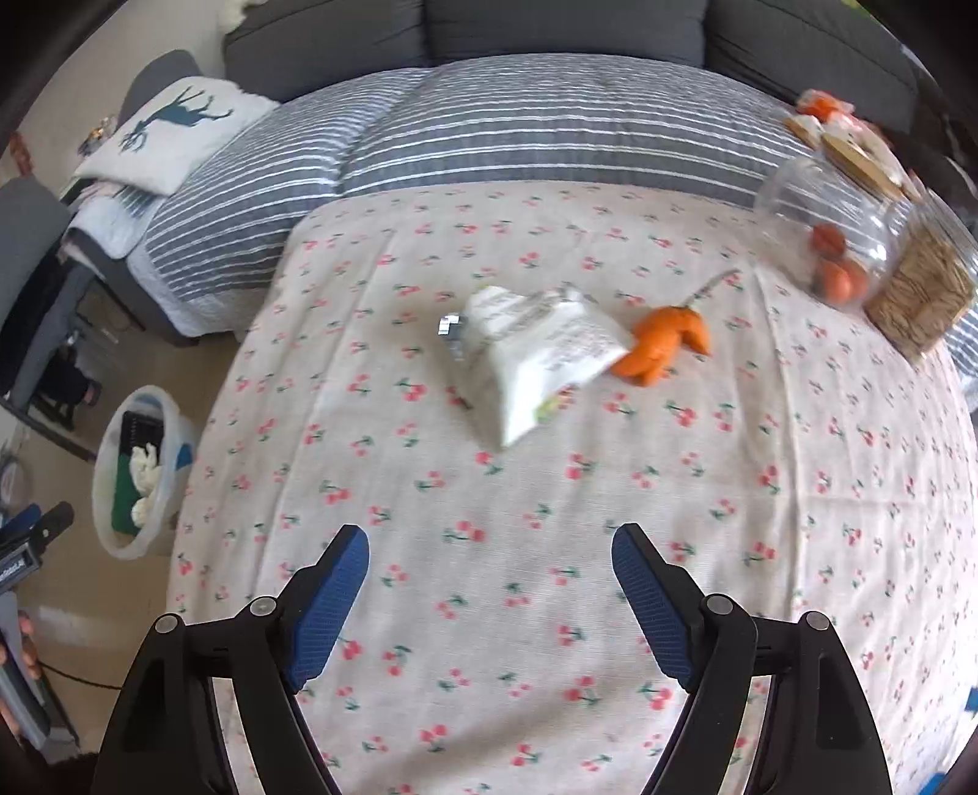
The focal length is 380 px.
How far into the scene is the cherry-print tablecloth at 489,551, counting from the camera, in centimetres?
Roughly 17.8 centimetres
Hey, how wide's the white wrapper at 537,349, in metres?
Roughly 0.089 metres
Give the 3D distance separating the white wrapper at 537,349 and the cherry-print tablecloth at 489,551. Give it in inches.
Roughly 4.1 inches
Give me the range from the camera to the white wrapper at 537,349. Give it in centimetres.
Roughly 18.7 centimetres
